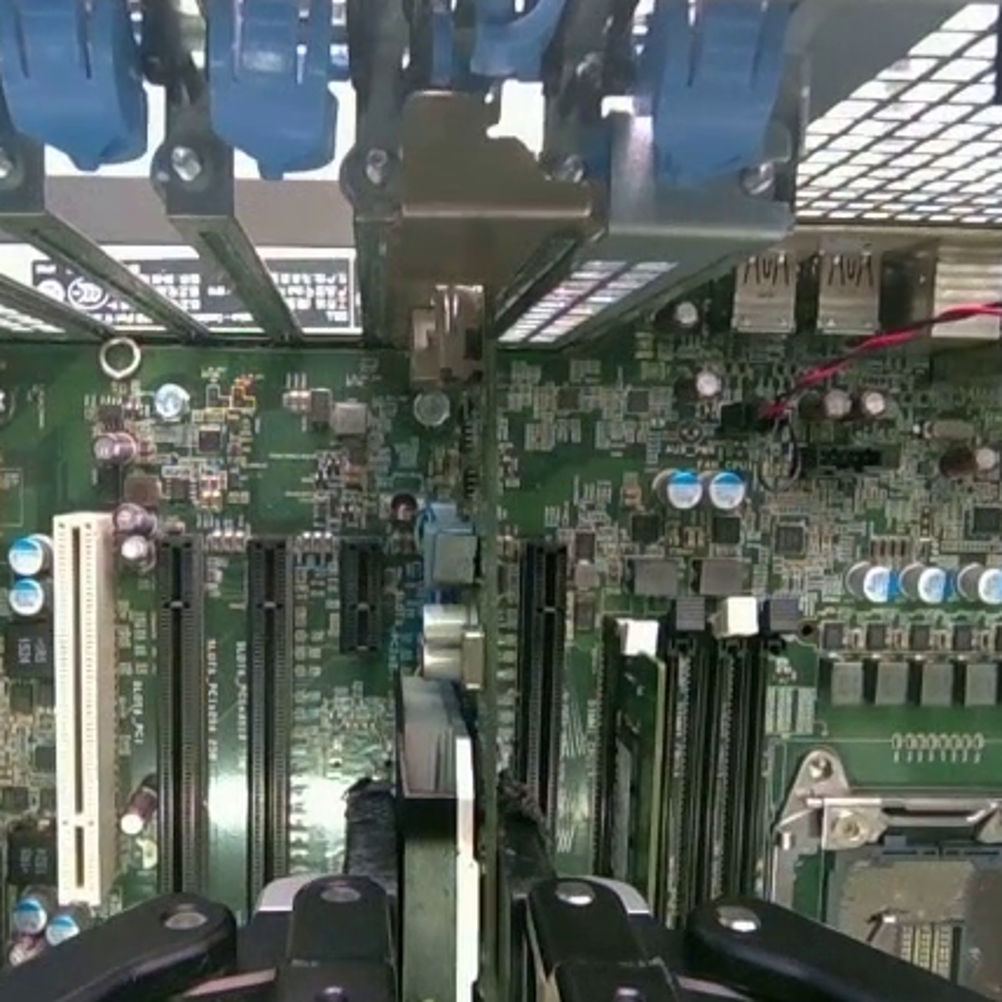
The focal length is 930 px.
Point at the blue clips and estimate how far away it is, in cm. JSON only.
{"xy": [270, 64], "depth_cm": 8.3}
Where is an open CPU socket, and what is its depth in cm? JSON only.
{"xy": [925, 860], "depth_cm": 21.5}
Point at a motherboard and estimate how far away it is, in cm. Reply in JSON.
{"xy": [270, 492], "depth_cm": 20.9}
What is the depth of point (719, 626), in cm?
19.7
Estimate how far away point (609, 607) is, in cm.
21.1
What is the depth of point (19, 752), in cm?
21.1
